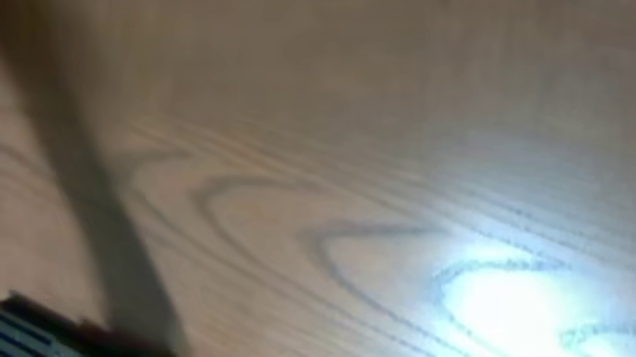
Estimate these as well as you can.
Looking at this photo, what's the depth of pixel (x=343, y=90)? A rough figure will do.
43 centimeters.
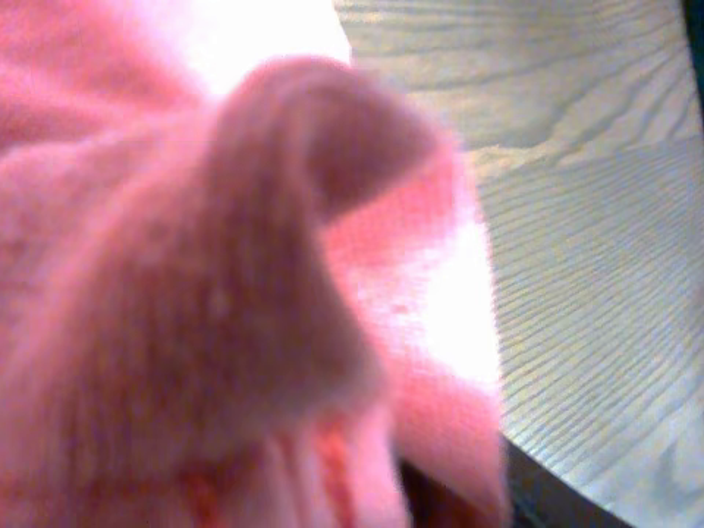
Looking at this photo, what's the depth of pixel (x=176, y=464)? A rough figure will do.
7 centimeters.
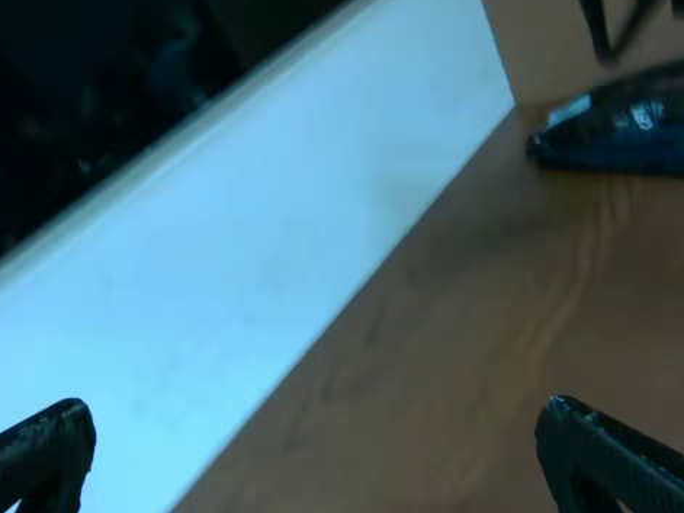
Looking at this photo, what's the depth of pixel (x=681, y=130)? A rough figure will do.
68 centimeters.
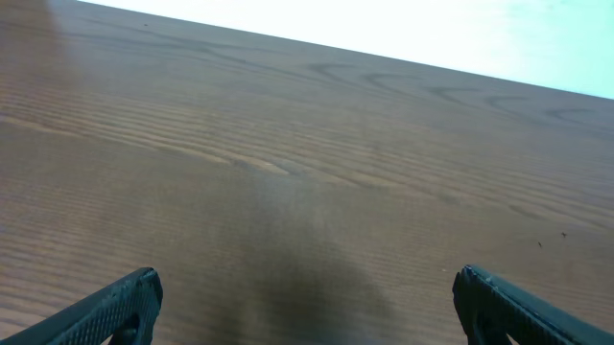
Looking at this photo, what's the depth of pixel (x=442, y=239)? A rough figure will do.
29 centimeters.
